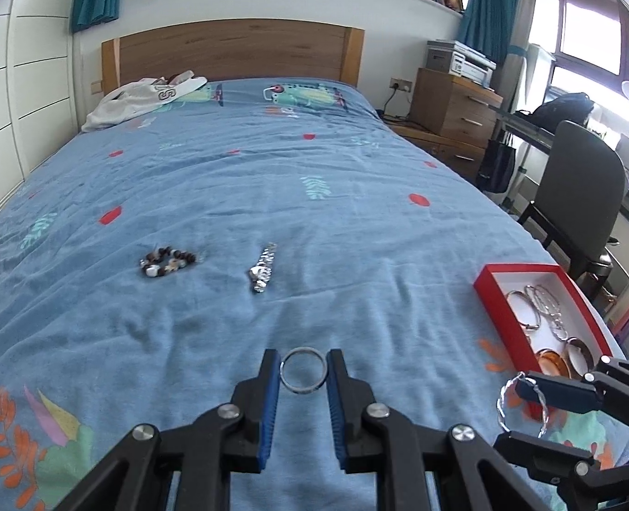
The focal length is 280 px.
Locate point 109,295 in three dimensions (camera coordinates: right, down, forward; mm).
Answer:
(-226, 39, 251)

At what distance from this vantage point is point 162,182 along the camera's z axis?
1.481 feet

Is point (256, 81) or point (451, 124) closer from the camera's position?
point (256, 81)

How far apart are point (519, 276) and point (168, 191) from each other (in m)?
0.584

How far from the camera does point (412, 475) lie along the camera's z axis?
0.049 metres

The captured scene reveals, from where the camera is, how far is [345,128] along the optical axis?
0.915 metres

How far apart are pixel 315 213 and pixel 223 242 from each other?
0.475ft

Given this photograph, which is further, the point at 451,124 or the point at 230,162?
the point at 451,124

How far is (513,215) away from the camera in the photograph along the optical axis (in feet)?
5.439

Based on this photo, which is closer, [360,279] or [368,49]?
[360,279]

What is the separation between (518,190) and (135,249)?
2150mm

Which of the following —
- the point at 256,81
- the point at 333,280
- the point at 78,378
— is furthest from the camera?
the point at 256,81

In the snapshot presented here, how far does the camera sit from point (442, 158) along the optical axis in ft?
5.393

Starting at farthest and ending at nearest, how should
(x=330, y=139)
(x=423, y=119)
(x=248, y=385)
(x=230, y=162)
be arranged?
(x=423, y=119)
(x=330, y=139)
(x=230, y=162)
(x=248, y=385)

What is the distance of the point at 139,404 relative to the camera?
0.585ft

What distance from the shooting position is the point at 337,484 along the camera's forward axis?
6.08 inches

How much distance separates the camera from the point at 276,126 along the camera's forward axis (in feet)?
2.657

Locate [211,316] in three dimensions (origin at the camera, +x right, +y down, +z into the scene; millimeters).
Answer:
(-99, 57, 254)

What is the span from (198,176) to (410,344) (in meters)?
0.451

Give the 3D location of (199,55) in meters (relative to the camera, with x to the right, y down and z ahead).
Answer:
(-0.628, -1.165, 1.216)

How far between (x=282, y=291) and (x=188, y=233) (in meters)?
0.156

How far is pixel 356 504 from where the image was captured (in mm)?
143

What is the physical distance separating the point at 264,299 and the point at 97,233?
279 millimetres
